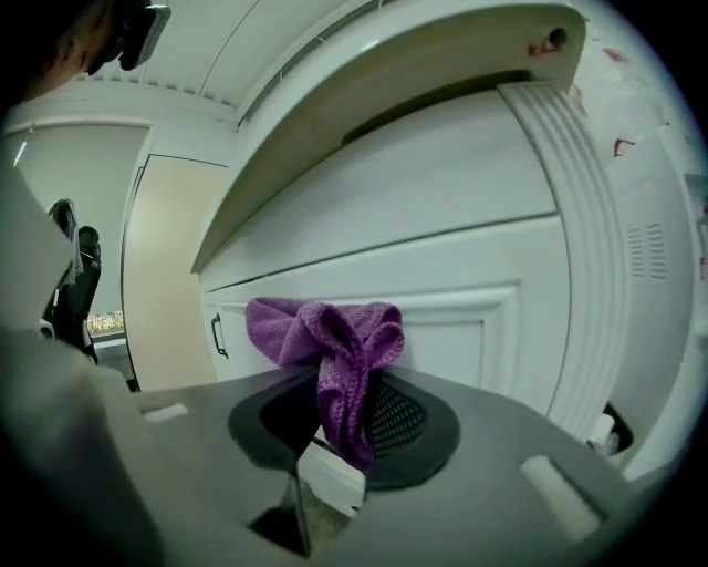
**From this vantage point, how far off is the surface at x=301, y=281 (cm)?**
15.6 centimetres.

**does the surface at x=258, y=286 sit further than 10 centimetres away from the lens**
Yes.

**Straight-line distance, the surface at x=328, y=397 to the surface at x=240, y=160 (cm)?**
22.9 centimetres.

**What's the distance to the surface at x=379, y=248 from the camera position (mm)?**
113 millimetres.

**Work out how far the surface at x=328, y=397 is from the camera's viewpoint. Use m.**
0.083 metres.

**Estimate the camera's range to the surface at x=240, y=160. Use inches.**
5.4 inches.

